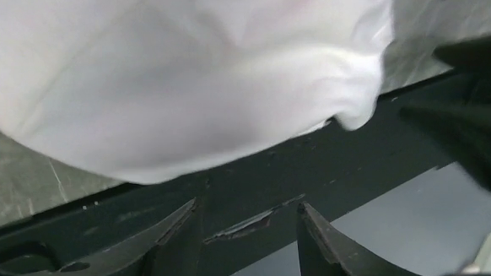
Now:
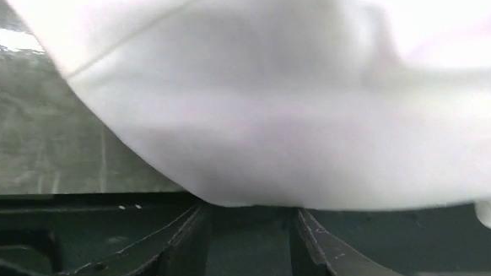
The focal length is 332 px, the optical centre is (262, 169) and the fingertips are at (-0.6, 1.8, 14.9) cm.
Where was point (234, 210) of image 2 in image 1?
[167, 184]
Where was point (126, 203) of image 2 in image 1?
[87, 204]
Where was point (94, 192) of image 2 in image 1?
[60, 204]
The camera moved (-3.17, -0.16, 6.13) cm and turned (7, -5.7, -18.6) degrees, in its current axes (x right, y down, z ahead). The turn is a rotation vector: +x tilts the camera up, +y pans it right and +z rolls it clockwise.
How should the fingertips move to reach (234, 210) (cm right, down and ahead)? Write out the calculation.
Same point in image 1: (167, 184)
Lens distortion: small
Corrected for the turn = (167, 184) rotated by (-7, 5.7, 18.6) degrees = (194, 198)
Parallax in x = 194 − 234 = -40 px
Pixels from centre = 194 − 262 = -68 px
Depth = (focal length × move right − pixels from centre × move ahead) / parallax = (332 × (-3.17) − (-68) × 6.13) / (-40) = (-1052.44 − (-416.84)) / (-40) = -635.6 / (-40) = 15.9 cm
Right of the camera = (x − centre x) × depth / focal length = (234 − 262) × 15.9 / 332 = -1.3 cm
Down from the camera = (y − centre y) × depth / focal length = (210 − 169) × 15.9 / 332 = 2.0 cm
From the fingertips = (right, down, depth) − fingertips = (-1.3, 2.0, 15.9) − (-0.6, 1.8, 14.9) = (-0.7, 0.2, 1.0) cm
Is that point where the fingertips would close? yes
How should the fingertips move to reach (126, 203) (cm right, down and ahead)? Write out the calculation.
Same point in image 1: (87, 204)
Lens distortion: small, but the point shifts too little to triangulate reliably
Depth by eye ≈ 14.2 cm
Right of the camera = (x − centre x) × depth / focal length = (126 − 262) × 14.2 / 332 = -5.8 cm
Down from the camera = (y − centre y) × depth / focal length = (203 − 169) × 14.2 / 332 = 1.5 cm
From the fingertips = (right, down, depth) − fingertips = (-5.8, 1.5, 14.2) − (-0.6, 1.8, 14.9) = (-5.2, -0.3, -0.7) cm
Is that point where the fingertips would close? no
